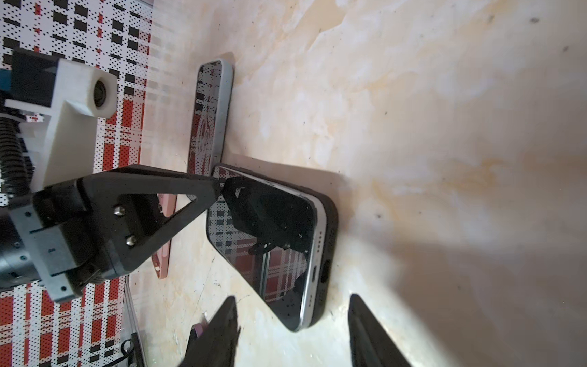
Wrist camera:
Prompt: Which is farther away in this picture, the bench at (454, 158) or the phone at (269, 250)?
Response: The phone

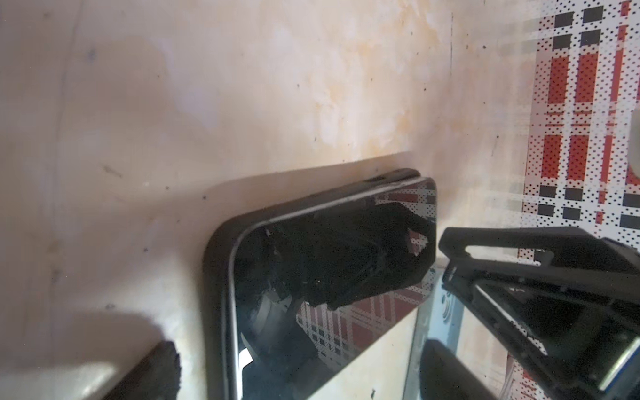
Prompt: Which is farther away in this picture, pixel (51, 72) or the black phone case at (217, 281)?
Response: The black phone case at (217, 281)

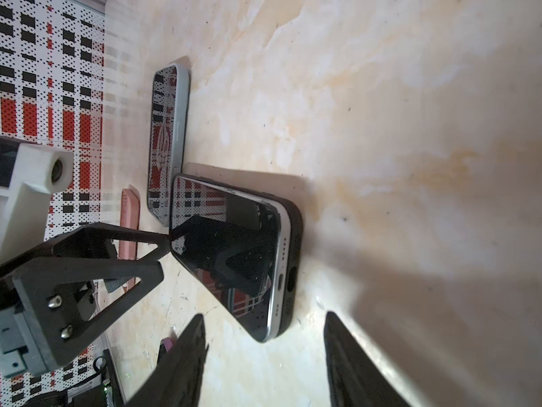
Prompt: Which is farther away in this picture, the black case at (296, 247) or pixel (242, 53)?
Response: Pixel (242, 53)

